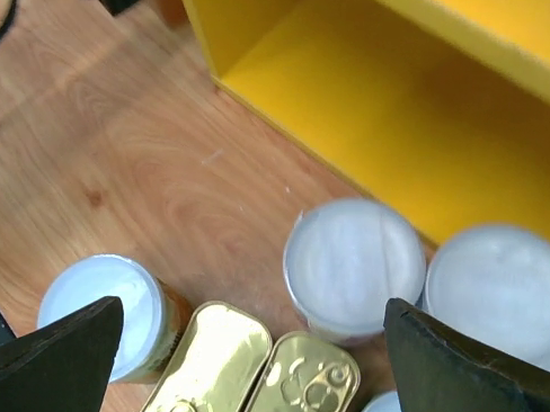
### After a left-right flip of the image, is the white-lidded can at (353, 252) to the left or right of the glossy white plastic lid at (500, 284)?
right

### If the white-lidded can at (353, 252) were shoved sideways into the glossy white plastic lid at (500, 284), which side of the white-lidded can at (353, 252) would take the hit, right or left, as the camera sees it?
right

